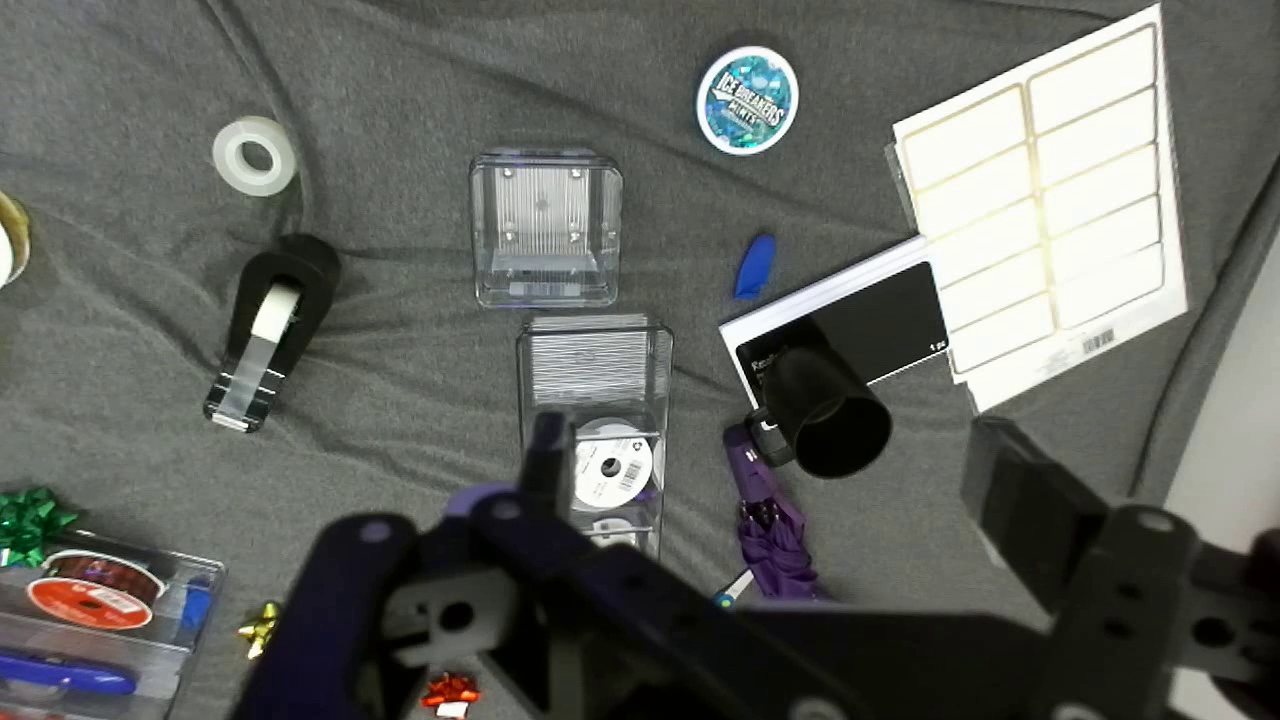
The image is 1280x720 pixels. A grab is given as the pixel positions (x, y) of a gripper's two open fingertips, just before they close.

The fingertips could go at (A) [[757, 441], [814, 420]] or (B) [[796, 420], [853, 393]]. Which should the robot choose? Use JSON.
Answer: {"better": "A", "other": "too_narrow"}

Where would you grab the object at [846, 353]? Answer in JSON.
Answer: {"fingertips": [[776, 430], [873, 382]]}

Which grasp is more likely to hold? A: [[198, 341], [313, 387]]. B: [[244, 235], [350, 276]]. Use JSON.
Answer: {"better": "A", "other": "off_balance"}

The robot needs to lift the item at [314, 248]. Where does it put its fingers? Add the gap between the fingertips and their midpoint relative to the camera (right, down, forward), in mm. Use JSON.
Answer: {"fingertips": [[221, 309], [324, 345]], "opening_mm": 77, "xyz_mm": [-287, -28, 574]}

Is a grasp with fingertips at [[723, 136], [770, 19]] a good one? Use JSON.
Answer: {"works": false, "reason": "finger_hits_object"}

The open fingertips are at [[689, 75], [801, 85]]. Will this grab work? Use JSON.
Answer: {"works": true}

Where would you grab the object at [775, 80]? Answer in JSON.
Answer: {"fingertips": [[710, 150], [777, 46]]}

